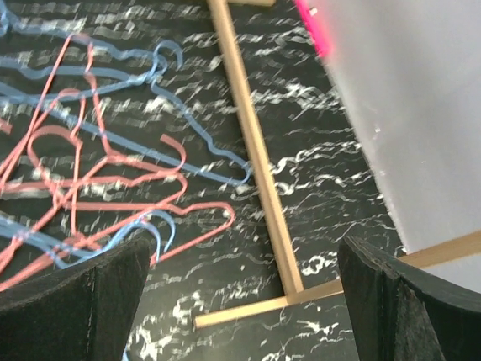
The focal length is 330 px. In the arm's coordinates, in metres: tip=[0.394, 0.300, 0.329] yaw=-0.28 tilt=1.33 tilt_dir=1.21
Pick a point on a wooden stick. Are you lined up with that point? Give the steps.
Wooden stick: at (279, 235)
Where the gripper would land, going straight down: (177, 317)
Gap right in the picture ≈ 0.125 m
Gap up in the picture ≈ 0.109 m
Picture right, in the arm's axes = (cos(yaw), sin(yaw)) = (cos(-0.28), sin(-0.28)) = (0.961, -0.276)
Picture up, in the arm's axes = (-sin(yaw), cos(yaw)) = (0.276, 0.961)
Move = gap right × picture right + gap up × picture up = 0.125 × (0.961, -0.276) + 0.109 × (0.276, 0.961) = (0.150, 0.070) m
New position = tip + move = (0.394, 0.300) + (0.150, 0.070) = (0.544, 0.370) m
Distance to move = √(0.150² + 0.070²) = 0.166 m
Lined up (within 0.02 m)? 0.166 ≥ 0.02, so no
